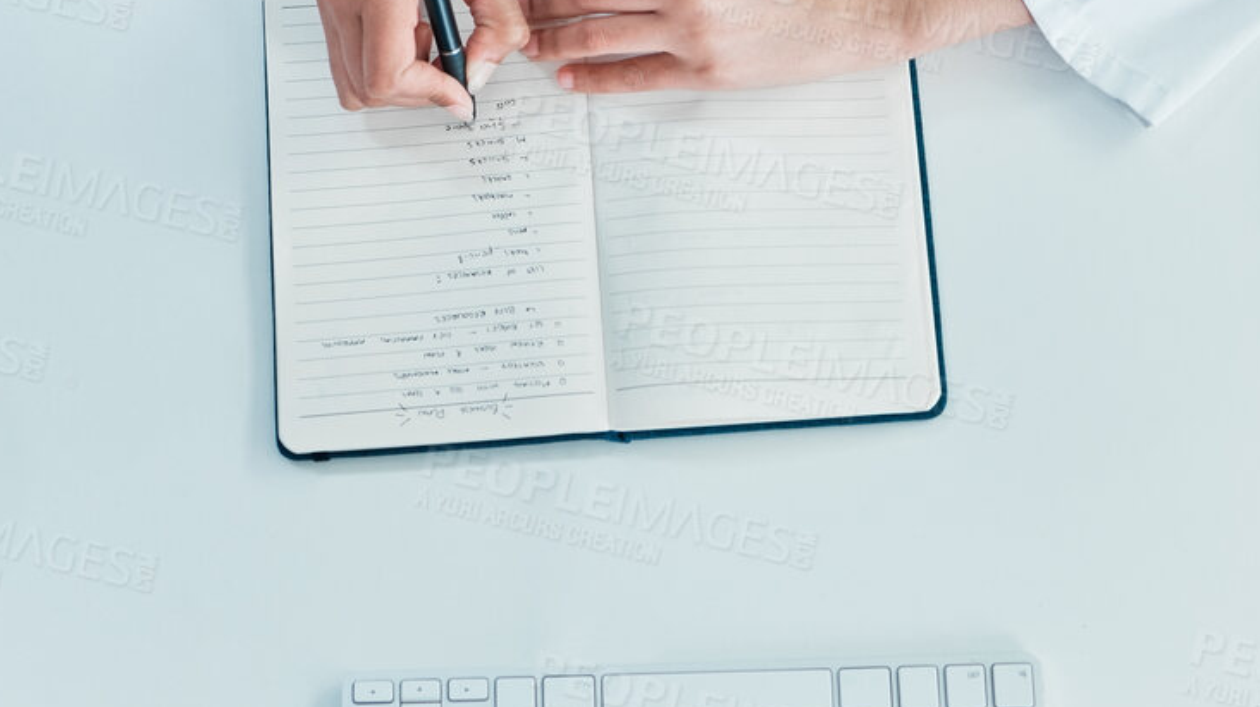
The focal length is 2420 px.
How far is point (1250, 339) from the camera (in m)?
1.01
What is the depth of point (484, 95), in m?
1.01
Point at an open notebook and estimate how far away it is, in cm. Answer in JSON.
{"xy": [592, 257], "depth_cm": 99.4}
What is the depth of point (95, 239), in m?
1.00
